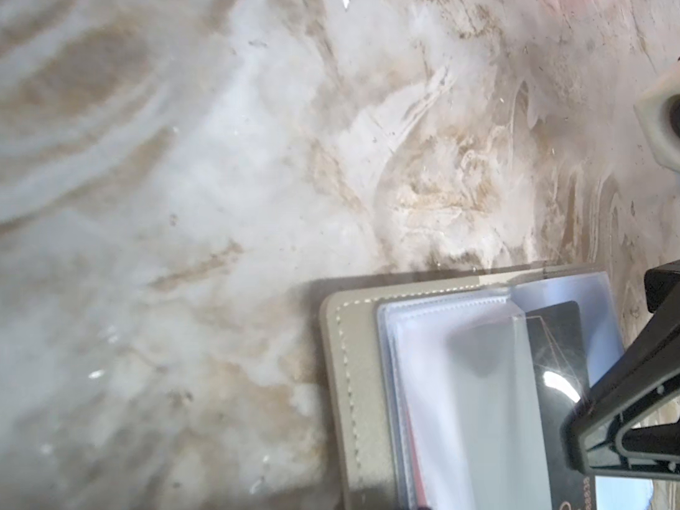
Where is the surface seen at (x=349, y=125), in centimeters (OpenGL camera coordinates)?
(0.4, 3.2, -11.8)

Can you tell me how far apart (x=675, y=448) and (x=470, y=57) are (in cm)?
14.9

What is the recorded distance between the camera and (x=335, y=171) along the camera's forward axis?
11.2cm

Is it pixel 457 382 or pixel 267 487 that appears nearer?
pixel 267 487

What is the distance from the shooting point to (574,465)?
121 millimetres

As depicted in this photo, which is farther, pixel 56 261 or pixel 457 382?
pixel 457 382

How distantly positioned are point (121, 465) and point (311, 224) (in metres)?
0.058

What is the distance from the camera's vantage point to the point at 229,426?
3.27 inches

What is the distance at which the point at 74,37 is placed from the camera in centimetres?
8.7

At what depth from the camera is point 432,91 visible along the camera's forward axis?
143 millimetres

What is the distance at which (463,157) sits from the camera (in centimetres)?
14.5

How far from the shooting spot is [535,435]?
11.5 centimetres

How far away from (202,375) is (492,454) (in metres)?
0.076

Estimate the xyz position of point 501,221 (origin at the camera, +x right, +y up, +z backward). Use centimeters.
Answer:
(6.1, 1.1, -15.0)

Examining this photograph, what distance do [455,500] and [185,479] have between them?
0.203ft

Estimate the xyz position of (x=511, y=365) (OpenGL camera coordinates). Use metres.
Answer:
(0.051, -0.031, -0.116)

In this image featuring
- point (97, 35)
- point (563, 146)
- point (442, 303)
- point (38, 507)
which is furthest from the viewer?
point (563, 146)

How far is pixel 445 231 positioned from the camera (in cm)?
13.2

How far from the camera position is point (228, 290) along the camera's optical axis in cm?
9.0

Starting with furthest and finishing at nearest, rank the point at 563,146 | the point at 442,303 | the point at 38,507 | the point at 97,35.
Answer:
the point at 563,146
the point at 442,303
the point at 97,35
the point at 38,507

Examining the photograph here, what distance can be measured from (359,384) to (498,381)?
45mm

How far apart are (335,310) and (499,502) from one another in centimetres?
6.7
